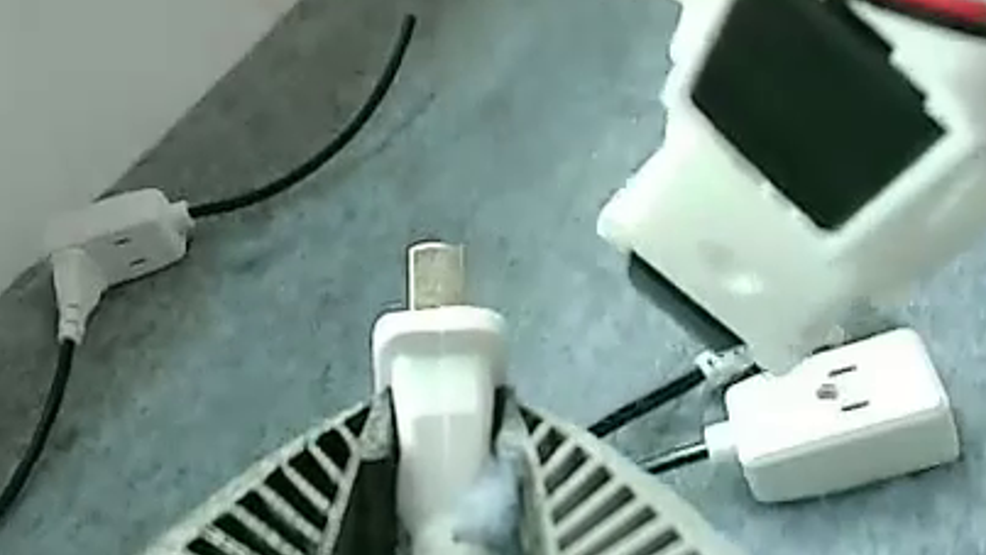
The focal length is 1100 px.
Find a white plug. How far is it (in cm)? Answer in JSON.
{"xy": [857, 414], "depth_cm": 26.2}
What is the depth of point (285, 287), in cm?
40.2
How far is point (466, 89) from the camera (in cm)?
45.0
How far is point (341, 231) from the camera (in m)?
0.413
